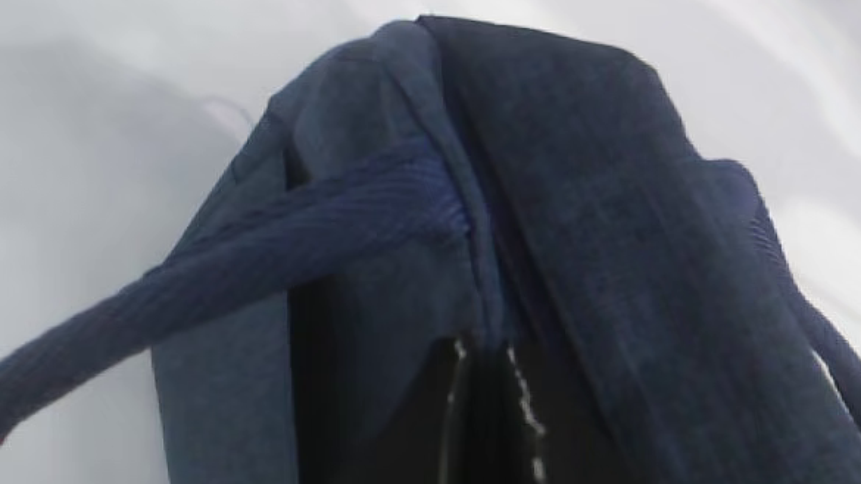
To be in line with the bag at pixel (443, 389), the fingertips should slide 0.006 metres left.
